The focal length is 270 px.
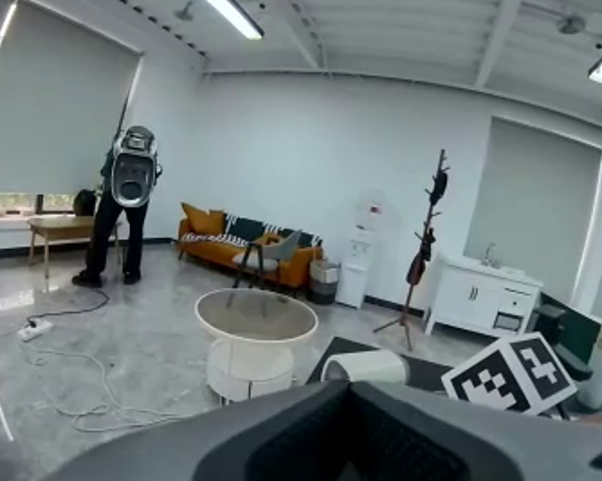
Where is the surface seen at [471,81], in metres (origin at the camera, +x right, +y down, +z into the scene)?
(1.843, -1.834, 2.444)

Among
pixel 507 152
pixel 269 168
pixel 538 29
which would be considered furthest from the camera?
pixel 269 168

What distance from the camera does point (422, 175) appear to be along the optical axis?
2862 millimetres

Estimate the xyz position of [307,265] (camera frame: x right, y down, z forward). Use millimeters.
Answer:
(65, 273, 2932)

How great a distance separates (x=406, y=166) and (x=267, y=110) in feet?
6.65

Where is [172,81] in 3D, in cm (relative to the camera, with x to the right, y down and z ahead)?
(-191.0, -227.0, 355.4)

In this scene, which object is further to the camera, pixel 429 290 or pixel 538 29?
pixel 429 290

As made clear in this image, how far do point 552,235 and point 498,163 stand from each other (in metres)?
1.09

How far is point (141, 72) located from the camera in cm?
312.3

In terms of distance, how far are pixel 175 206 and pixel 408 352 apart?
387.0cm

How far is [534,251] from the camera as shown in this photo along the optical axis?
2.45m

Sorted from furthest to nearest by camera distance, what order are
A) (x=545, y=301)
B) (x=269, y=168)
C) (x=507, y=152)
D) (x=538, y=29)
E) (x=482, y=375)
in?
1. (x=269, y=168)
2. (x=507, y=152)
3. (x=545, y=301)
4. (x=538, y=29)
5. (x=482, y=375)

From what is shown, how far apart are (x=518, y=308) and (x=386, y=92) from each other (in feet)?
9.47

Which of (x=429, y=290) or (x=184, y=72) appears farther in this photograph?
(x=184, y=72)

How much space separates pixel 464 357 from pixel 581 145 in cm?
295.6

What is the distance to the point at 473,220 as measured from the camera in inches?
106.56

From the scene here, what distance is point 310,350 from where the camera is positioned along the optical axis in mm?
1916

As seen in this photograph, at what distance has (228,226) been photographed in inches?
148.38

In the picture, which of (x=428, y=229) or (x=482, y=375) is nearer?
(x=482, y=375)

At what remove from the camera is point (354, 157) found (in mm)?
3164

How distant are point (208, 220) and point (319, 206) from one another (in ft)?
4.77

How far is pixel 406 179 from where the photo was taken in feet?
9.63

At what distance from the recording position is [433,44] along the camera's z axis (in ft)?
7.40
